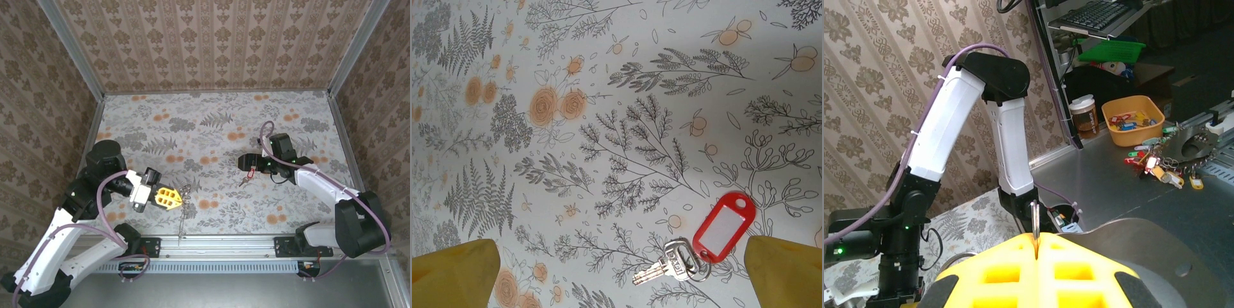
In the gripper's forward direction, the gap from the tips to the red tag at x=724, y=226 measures 52 millimeters.
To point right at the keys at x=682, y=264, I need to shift 41 millimeters right and 65 millimeters down.
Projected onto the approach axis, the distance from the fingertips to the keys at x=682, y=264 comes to 49 millimeters.
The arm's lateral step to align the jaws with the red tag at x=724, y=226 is 65 millimeters right.
